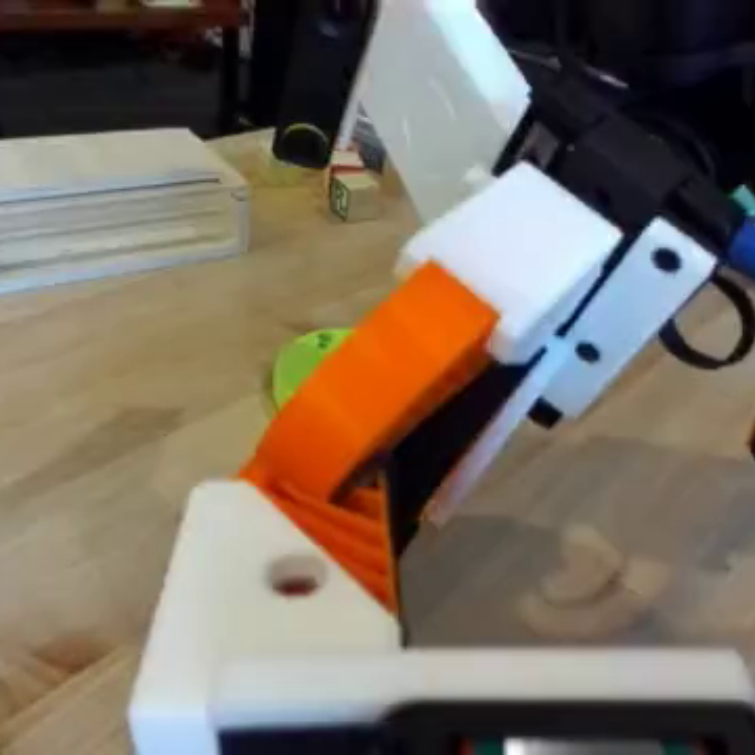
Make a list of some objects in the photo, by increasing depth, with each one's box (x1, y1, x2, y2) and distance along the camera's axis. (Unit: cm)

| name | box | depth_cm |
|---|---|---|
| small green object | [273, 329, 352, 409] | 44.1 |
| beige wooden piece | [329, 172, 384, 222] | 61.4 |

